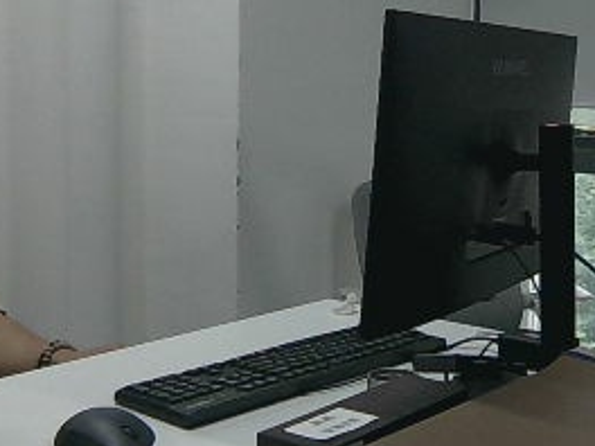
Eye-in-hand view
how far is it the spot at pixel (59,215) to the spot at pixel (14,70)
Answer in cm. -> Around 39 cm
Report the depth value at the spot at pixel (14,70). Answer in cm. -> Around 272 cm
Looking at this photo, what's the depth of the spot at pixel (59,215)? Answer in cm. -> Around 266 cm
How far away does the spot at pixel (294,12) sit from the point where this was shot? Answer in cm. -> Around 249 cm
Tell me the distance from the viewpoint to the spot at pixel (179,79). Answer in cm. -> Around 249 cm
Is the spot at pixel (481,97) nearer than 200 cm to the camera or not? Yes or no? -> Yes
